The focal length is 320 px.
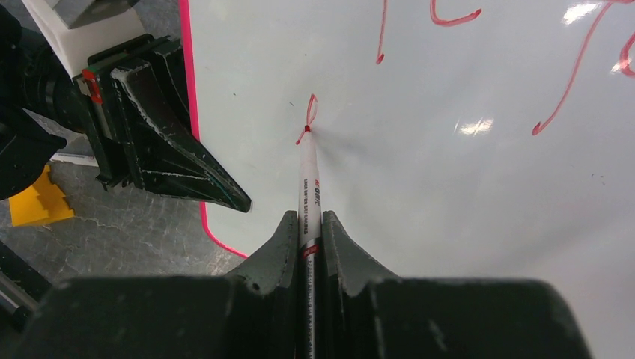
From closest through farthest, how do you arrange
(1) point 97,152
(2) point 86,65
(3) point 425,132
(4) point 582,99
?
(4) point 582,99, (3) point 425,132, (2) point 86,65, (1) point 97,152

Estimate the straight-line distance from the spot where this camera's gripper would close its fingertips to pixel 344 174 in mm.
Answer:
53

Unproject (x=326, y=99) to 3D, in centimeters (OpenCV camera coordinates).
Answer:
(0.6, -4.3, 16.8)

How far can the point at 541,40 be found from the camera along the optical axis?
120 mm

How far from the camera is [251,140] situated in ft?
0.68

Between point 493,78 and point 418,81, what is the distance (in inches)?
1.20

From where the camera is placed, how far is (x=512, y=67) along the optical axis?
129 mm

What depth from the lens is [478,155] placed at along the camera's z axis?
0.16 m

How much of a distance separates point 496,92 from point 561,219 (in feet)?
0.25

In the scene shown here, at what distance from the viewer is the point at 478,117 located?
14.5 cm

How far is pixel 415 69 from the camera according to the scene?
14.3cm

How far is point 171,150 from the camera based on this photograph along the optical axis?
0.22 meters

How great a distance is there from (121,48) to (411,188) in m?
0.19

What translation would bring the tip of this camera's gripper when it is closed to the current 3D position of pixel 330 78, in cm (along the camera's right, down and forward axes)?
(0.8, -6.8, 1.1)

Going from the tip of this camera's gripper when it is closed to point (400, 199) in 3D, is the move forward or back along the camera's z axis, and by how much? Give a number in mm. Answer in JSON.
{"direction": "forward", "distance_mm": 41}

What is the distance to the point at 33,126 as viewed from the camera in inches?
9.31

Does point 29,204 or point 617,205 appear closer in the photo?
point 617,205

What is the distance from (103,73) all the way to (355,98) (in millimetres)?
138

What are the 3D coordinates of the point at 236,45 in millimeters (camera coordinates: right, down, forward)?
(-42, -71, 169)

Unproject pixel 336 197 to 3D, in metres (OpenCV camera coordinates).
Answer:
(0.013, 0.011, 0.209)

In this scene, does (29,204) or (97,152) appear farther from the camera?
(29,204)

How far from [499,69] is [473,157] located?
0.04 m

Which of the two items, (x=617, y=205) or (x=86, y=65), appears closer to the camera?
(x=617, y=205)

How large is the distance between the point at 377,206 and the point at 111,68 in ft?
0.56

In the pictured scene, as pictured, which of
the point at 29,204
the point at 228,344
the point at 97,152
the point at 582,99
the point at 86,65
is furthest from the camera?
the point at 29,204

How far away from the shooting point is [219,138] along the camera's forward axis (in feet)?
0.71

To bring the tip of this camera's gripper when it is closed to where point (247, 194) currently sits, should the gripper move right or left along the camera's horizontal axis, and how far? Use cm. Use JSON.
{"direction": "left", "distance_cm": 5.0}
